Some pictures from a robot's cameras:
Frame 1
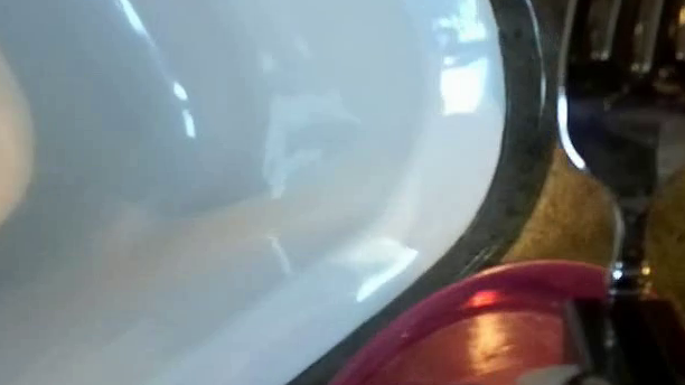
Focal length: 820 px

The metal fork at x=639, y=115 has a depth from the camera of 15.3 cm.
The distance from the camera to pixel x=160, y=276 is 38.3 cm.
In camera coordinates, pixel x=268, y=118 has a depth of 38.3 cm.
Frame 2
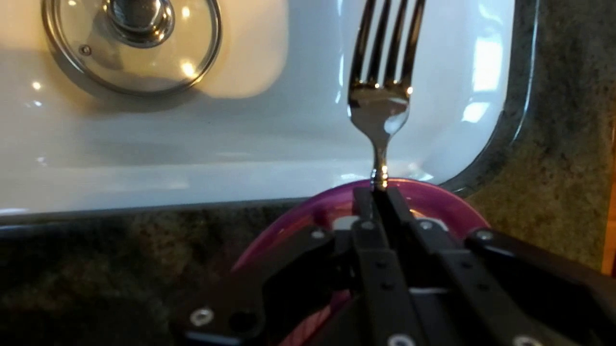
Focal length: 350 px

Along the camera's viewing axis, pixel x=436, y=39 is 26.4 cm out.
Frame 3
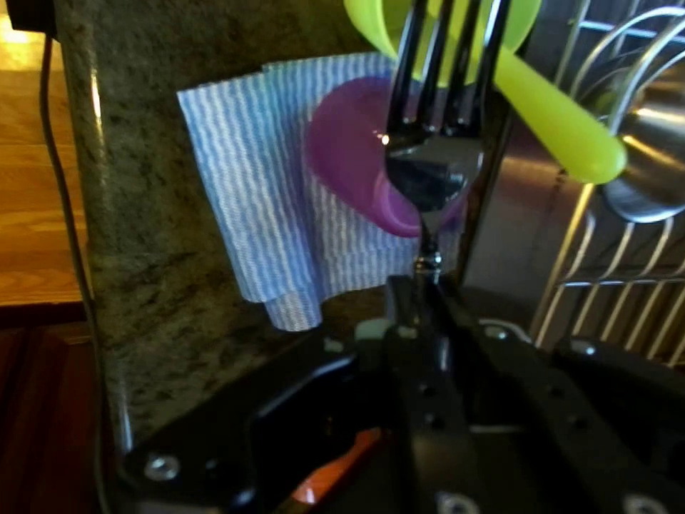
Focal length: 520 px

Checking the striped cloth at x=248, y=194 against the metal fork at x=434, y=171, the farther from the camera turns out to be the striped cloth.
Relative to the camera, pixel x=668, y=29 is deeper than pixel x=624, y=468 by 16.4 cm.
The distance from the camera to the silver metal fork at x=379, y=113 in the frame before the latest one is 15.9 cm.
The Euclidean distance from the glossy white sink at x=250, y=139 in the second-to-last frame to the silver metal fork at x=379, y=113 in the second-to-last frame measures 23.1 cm.
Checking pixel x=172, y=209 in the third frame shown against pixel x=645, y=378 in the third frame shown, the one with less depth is pixel x=645, y=378 in the third frame shown.
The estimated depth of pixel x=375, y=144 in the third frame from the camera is 24.7 cm.
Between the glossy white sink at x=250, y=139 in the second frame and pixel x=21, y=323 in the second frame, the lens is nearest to pixel x=21, y=323 in the second frame.
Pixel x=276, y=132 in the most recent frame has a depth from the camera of 29.4 cm.
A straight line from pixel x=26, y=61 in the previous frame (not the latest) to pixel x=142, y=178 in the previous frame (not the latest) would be 24.7 cm long.
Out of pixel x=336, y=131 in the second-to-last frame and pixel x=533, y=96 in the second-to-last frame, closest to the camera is pixel x=533, y=96 in the second-to-last frame.
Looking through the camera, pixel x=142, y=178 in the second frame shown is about 19.7 cm away.
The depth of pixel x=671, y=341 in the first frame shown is 13.8 cm.
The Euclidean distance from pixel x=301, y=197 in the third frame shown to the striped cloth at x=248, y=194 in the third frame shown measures 3.5 cm.
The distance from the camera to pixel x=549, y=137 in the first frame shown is 26.8 cm.
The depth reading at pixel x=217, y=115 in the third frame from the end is 40.0 cm.
